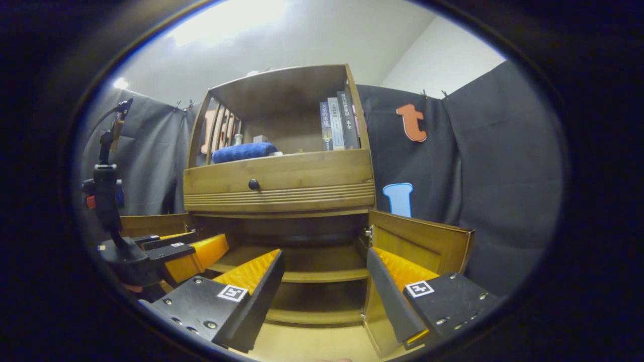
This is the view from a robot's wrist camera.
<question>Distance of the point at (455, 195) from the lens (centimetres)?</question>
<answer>Roughly 63.5 centimetres from the viewpoint.</answer>
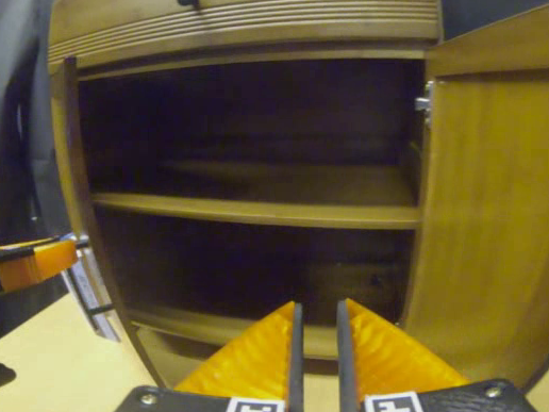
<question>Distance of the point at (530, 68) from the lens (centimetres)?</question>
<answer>Roughly 11.2 centimetres from the viewpoint.</answer>
